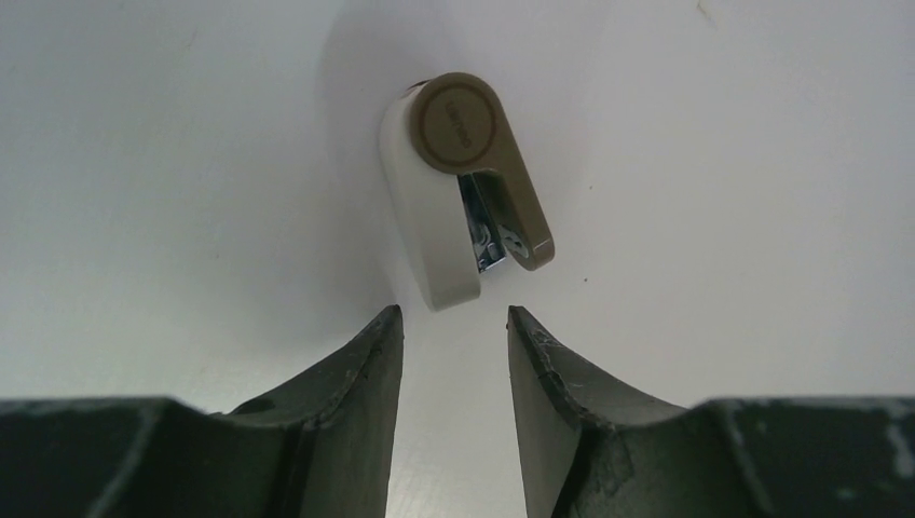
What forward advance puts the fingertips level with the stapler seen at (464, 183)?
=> 0.022 m
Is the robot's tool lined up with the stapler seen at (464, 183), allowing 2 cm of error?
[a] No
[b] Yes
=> a
